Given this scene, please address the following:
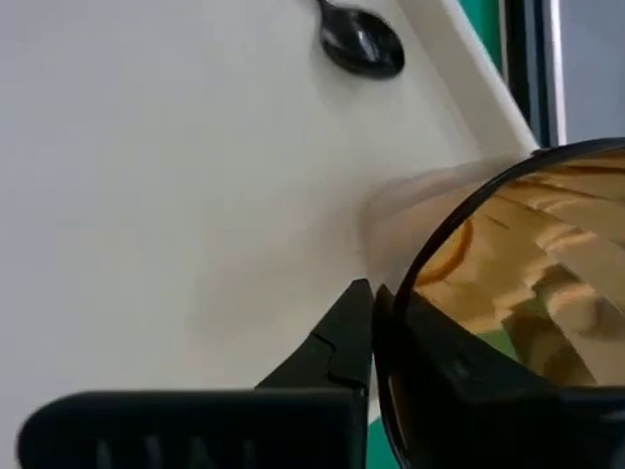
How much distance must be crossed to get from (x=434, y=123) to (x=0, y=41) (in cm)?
22.1

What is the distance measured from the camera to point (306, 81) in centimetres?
23.1

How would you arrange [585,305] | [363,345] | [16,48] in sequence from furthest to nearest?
[16,48] → [585,305] → [363,345]

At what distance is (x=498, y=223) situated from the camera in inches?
5.53

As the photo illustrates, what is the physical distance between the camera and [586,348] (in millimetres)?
121

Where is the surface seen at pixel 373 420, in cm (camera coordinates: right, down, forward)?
(3.2, 9.8, 22.3)

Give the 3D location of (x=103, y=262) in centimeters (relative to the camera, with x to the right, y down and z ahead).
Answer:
(-10.2, 1.4, 21.6)

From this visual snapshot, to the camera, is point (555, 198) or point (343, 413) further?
point (555, 198)

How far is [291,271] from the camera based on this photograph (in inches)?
9.09

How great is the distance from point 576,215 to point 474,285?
39mm

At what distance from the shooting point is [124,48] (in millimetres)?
217

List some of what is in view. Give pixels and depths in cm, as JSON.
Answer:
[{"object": "spoon", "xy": [362, 41], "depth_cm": 22.5}]

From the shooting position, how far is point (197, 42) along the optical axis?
0.222 m

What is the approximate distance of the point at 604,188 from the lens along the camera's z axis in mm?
113

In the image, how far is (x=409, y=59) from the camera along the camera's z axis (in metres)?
0.238

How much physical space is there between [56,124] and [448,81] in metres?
0.205

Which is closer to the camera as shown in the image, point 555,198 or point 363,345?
point 363,345

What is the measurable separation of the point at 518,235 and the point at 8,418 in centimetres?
24.0
